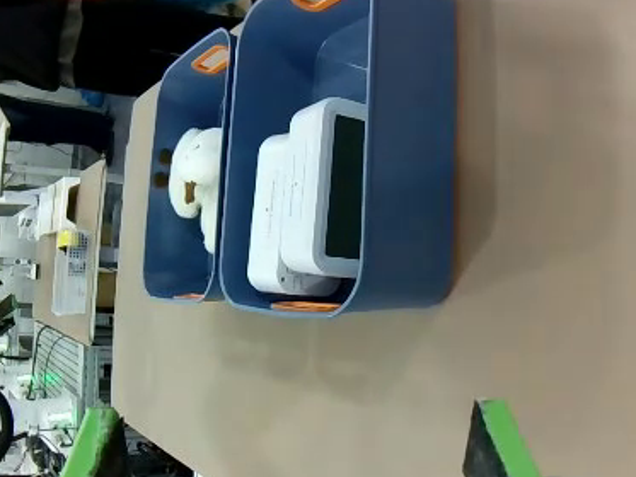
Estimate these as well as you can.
**Question:** When you look at this picture and think about how far things are from the camera, which would you say is nearer, the clocks at 306,196 or point 29,426?
**Answer:** clocks at 306,196

**Question:** Could you check if the basket at 420,159 is closer to the camera than 40 inches?
**Answer:** yes

**Question:** Which of point 481,172 and point 549,433 is at the greater distance from the camera?
**Answer:** point 481,172

**Question:** Point 399,21 and point 19,263: how much farther off is the second one? Report lengths in inches. Roughly is fine. Digits only.
**Answer:** 120

**Question:** Camera distance of point 329,266? Report lengths in inches. Roughly is fine. Digits only.
**Answer:** 18

**Question:** Give the depth of point 161,413 relative to the camera. Report lengths in inches. Roughly is fine. Digits only.
**Answer:** 34

